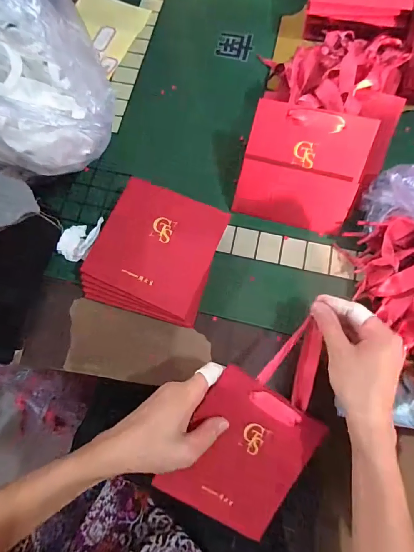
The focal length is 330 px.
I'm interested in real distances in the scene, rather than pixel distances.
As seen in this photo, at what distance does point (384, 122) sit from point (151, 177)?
0.303 metres

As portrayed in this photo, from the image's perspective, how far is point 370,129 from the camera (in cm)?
39.5

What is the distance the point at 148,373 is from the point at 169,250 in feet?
0.494

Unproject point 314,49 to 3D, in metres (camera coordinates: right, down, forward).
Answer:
(0.137, -0.296, 0.438)

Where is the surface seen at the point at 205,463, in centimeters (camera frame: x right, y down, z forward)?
(-0.4, 18.8, 34.8)

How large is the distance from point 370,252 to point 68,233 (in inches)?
14.98

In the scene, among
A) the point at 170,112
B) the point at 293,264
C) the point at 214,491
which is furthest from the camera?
the point at 170,112

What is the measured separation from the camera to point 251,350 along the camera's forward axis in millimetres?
405

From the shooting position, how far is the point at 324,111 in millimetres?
400

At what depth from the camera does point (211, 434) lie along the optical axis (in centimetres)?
32.9

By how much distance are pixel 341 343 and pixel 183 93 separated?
0.414 metres

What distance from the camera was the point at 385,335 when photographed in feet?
1.115

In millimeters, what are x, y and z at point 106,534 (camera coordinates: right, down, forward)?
(-124, 311, 410)

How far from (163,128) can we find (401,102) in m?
0.307

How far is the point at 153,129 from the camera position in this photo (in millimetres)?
484

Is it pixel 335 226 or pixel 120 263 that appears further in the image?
pixel 335 226

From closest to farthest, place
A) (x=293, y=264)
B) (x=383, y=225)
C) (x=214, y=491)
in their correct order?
(x=214, y=491) < (x=383, y=225) < (x=293, y=264)

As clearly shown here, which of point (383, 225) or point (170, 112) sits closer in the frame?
point (383, 225)

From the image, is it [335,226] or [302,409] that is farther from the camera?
[335,226]

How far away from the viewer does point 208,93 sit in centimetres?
50.3

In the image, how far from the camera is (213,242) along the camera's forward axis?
407 mm

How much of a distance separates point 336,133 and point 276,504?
1.366 ft

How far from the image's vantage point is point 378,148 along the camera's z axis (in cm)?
42.6
